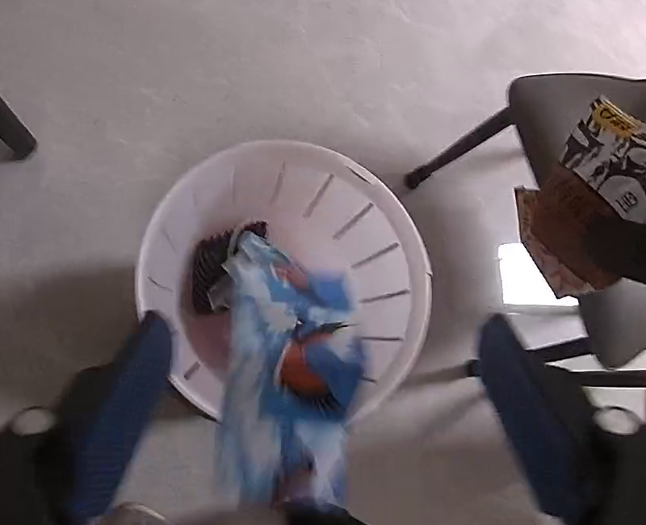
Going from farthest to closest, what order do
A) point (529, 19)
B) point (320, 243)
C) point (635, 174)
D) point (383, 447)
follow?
point (529, 19) → point (383, 447) → point (320, 243) → point (635, 174)

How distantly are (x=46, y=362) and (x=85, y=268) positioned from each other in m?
0.195

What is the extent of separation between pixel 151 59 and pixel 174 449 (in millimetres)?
793

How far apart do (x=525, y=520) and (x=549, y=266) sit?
1.095 metres

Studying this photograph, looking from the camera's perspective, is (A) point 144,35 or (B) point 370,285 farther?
(A) point 144,35

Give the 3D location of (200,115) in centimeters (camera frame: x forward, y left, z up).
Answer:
(96.8, 25.3, 29.7)

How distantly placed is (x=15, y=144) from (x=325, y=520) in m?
0.852

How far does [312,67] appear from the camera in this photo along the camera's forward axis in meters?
1.056

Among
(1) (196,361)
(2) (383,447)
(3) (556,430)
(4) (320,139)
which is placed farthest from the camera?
(4) (320,139)

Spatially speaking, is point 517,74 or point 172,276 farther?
point 517,74

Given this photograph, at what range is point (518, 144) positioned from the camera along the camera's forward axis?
116.4 centimetres

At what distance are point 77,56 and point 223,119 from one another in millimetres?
366

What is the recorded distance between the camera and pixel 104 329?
84.5 cm

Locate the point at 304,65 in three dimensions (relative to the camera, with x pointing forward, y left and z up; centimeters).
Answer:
(105.1, 4.1, 44.0)

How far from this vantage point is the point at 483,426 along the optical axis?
0.995 m

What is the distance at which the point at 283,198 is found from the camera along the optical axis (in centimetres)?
52.4

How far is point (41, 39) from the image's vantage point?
902mm

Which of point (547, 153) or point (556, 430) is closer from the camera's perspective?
point (556, 430)

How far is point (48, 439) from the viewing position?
77 millimetres

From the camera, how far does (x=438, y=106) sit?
1121 mm

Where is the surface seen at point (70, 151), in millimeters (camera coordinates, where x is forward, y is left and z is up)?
(884, 505, 209)

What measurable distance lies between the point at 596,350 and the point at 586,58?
1130mm

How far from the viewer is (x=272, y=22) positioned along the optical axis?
105.4 cm
